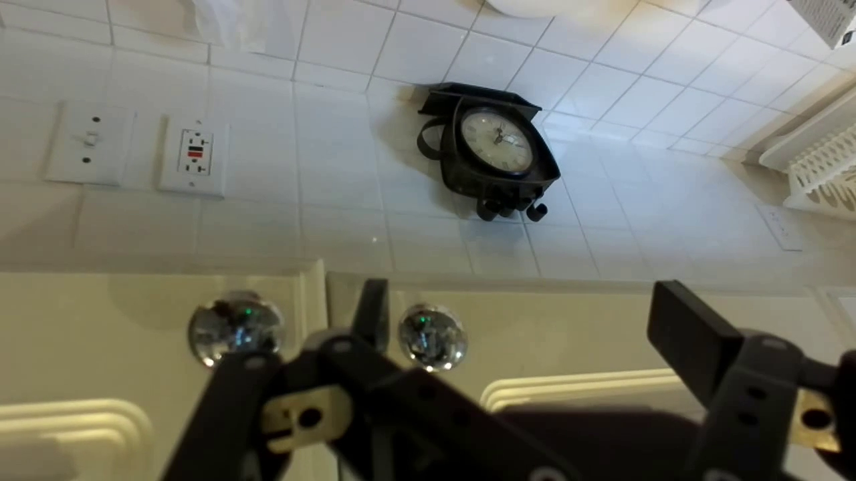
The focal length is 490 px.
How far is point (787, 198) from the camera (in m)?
1.096
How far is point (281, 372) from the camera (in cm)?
10.9
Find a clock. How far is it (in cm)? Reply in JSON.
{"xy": [497, 162], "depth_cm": 71.1}
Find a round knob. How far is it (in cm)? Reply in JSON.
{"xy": [236, 325], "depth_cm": 17.3}
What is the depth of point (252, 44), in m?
0.599
